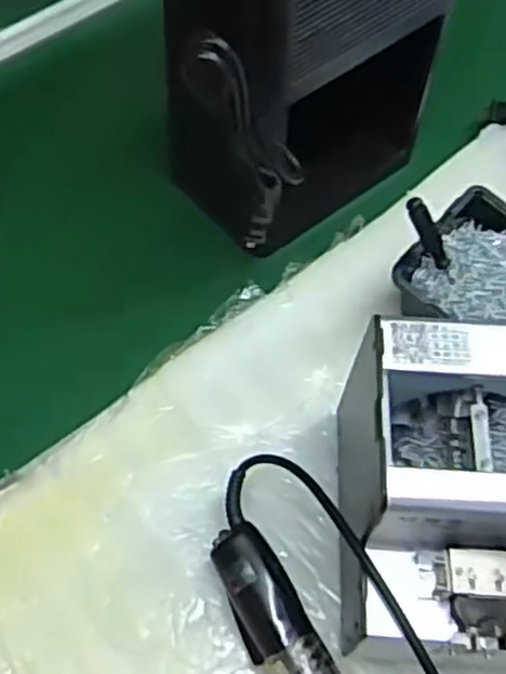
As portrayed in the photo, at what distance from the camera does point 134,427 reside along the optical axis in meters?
0.582

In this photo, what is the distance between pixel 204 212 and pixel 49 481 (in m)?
0.318

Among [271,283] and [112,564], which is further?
[271,283]

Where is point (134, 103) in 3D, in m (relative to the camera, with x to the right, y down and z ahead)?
(-0.115, -0.221, 0.754)

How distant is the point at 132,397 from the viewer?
1.956ft

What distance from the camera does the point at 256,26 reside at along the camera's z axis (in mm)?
494

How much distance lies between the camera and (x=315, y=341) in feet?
2.115

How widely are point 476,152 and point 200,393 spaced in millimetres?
363

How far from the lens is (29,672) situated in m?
0.487

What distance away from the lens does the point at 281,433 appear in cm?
58.4

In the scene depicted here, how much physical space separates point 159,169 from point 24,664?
1.538ft

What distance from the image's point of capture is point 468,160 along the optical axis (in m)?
0.751

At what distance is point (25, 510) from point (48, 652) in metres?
0.102

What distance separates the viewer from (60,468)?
56.4cm

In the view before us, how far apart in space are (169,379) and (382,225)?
0.818ft

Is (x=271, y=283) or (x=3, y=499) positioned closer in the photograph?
(x=3, y=499)

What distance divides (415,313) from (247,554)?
0.791 ft

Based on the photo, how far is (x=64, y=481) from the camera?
557 millimetres

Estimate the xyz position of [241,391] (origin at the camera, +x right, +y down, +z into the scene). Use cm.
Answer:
(-1.0, 4.3, 60.9)

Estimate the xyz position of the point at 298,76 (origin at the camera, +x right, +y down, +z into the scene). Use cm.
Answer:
(3.0, -17.9, 55.9)
